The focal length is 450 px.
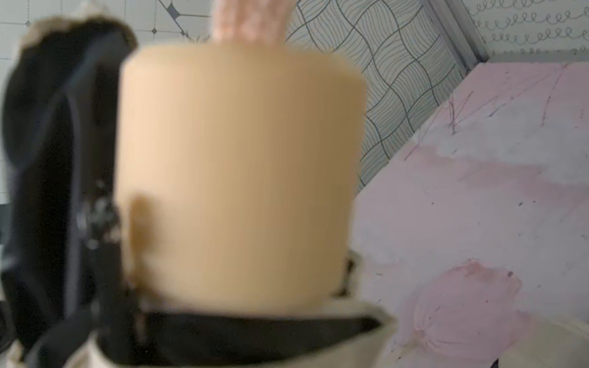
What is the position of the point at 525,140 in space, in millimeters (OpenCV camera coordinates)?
(258, -47, 630)

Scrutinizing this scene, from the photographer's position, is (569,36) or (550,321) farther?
(569,36)

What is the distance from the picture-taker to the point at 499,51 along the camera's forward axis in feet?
2.667

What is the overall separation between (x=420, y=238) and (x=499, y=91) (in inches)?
9.57

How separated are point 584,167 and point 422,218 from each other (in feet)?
0.527

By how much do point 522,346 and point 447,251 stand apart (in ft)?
0.551

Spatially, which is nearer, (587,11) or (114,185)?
(114,185)

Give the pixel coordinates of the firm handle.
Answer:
[238, 175]

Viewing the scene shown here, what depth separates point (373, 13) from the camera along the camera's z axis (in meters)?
0.747

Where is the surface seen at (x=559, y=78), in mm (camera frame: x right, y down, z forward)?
(311, -121, 672)

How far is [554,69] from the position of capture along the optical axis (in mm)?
686

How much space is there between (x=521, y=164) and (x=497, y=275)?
0.145m

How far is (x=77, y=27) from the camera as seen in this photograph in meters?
0.059

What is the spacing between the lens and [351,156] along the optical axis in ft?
0.187

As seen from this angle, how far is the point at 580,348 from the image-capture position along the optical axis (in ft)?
1.253

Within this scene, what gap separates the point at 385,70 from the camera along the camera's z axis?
780 mm

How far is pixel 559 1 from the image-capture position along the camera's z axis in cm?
67.9

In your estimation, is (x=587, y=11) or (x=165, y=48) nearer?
(x=165, y=48)
